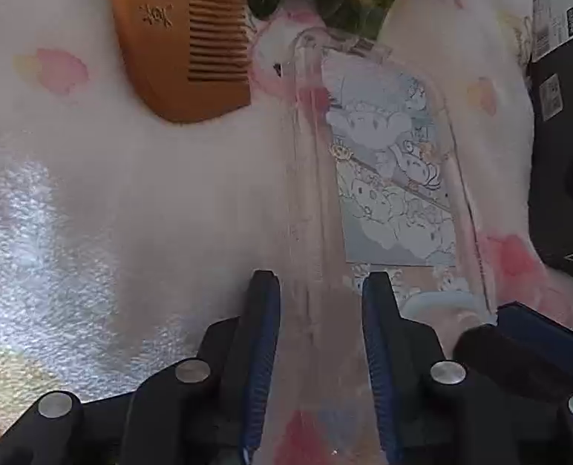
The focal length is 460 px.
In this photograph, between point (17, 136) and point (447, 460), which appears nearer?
point (447, 460)

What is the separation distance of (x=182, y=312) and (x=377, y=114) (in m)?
0.11

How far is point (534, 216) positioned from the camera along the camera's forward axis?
21.5 cm

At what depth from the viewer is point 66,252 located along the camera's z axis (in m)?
0.09

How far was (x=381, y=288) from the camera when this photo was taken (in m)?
0.11

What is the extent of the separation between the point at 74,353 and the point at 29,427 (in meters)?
0.03

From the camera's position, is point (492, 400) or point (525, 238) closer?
point (492, 400)

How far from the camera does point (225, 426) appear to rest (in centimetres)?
7.5

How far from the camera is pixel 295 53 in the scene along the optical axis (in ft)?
0.56

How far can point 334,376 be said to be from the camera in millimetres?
137

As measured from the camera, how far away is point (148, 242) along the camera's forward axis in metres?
0.11

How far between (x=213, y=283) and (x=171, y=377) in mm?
37

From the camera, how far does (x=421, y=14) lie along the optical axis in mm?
196

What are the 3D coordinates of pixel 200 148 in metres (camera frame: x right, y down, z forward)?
(-0.026, -0.025, 0.135)

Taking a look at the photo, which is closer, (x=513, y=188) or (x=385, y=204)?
(x=385, y=204)

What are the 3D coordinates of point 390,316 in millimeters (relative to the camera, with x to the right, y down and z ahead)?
(23, 20, 102)

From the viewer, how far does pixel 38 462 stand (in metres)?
0.06

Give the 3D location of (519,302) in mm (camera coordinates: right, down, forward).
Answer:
(92, 31, 166)

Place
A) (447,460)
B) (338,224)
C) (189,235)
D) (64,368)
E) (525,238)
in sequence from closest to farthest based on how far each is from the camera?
1. (447,460)
2. (64,368)
3. (189,235)
4. (338,224)
5. (525,238)

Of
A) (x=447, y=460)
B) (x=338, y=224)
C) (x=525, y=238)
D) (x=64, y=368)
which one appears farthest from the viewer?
(x=525, y=238)

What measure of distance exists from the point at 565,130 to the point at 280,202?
17.3 cm

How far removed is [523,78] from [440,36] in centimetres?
7.9

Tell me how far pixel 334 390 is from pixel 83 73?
12.2 cm
